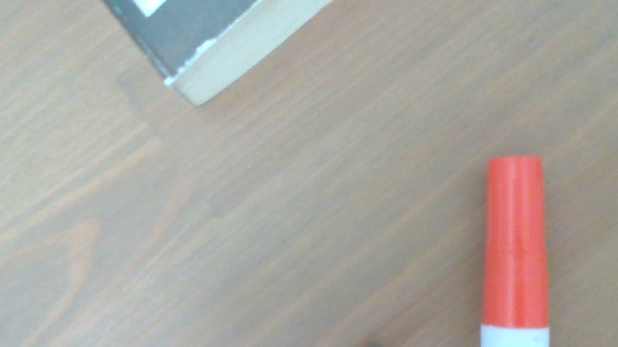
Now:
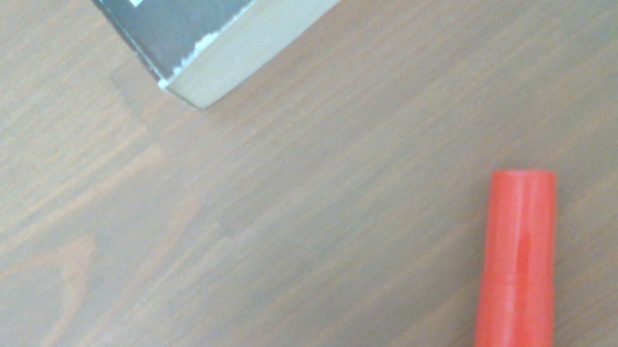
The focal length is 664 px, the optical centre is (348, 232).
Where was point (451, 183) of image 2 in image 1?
[409, 172]
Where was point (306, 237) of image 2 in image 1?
[285, 218]
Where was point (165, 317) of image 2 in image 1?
[160, 289]
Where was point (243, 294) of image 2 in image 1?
[229, 268]
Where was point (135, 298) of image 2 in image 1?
[134, 272]
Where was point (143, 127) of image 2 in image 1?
[144, 124]
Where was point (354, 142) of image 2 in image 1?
[326, 137]
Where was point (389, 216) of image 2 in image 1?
[356, 200]
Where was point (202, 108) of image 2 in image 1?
[197, 105]
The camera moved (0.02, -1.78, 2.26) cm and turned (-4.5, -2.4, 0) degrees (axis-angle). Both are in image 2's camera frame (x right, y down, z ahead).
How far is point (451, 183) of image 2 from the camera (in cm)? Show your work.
Same point in image 1: (409, 172)
Lens distortion: small
Corrected for the turn = (409, 172) rotated by (4.5, 2.4, 0) degrees = (438, 119)
Parallax in y = 119 - 183 = -64 px
Pixels from centre = 119 - 232 = -113 px
Depth = (focal length · move down - pixels from centre · move ahead) / parallax = (664 · (-1.78) - (-113) · 2.26) / (-64) = (-1181.92 - (-255.38)) / (-64) = -926.54 / (-64) = 14.5 cm
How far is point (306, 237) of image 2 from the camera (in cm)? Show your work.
Same point in image 1: (285, 218)
Lens distortion: small
Corrected for the turn = (285, 218) rotated by (4.5, 2.4, 0) degrees = (313, 166)
Parallax in y = 166 - 237 = -71 px
Pixels from centre = 166 - 232 = -66 px
Depth = (focal length · move down - pixels from centre · move ahead) / parallax = (664 · (-1.78) - (-66) · 2.26) / (-71) = (-1181.92 - (-149.16)) / (-71) = -1032.76 / (-71) = 14.5 cm
